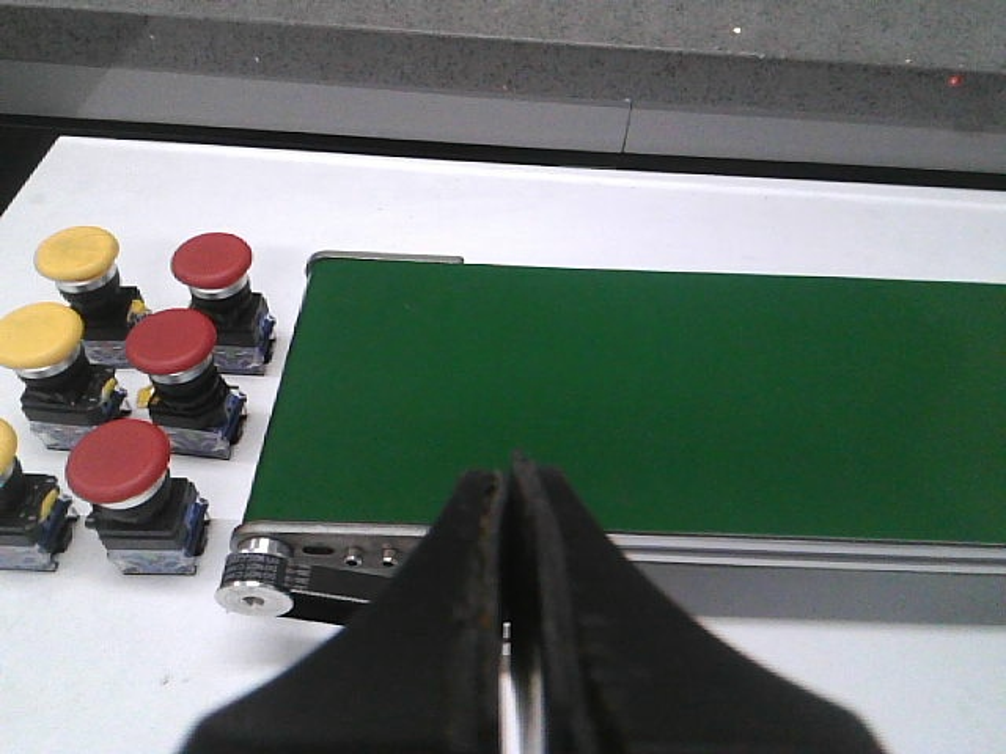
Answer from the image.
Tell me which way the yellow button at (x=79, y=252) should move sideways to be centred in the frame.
right
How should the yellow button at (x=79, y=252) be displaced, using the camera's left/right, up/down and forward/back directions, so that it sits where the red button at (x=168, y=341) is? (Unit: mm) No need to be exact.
57 mm right; 43 mm down; 34 mm back
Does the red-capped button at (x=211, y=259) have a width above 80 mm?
no
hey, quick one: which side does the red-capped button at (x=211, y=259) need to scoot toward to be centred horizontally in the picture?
right
